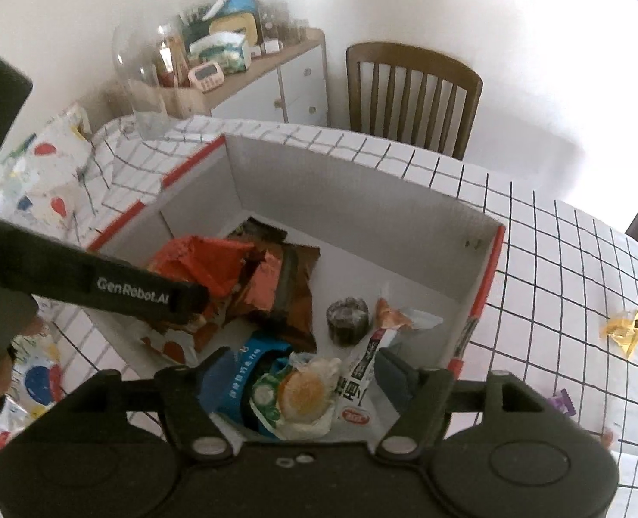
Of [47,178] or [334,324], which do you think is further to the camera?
[47,178]

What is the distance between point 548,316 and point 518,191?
0.196 metres

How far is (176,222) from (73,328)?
0.178 meters

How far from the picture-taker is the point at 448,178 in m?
0.394

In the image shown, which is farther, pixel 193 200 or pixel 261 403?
pixel 193 200

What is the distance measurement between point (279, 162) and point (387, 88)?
822mm

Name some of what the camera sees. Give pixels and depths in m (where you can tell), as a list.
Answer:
- dark round cake (348,319): 0.241 m
- white stick pack (368,364)
- blue packet (244,373): 0.208 m
- glass jar (149,85)
- purple wrapper (562,403)
- yellow candy wrapper (625,330)

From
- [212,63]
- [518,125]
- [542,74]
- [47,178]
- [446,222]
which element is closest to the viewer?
[446,222]

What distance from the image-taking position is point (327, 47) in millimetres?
901

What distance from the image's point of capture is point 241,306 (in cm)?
23.3

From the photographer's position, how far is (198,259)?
0.218 metres

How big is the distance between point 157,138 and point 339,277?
17.81 inches

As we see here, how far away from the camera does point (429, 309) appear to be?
273mm

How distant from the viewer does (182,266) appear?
0.688ft

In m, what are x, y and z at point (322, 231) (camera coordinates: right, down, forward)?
(0.004, -0.028, 0.320)

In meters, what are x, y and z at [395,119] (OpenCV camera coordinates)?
(0.256, -0.467, 0.980)

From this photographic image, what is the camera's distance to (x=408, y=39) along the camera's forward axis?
0.781 metres

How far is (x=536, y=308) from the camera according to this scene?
26.8 cm
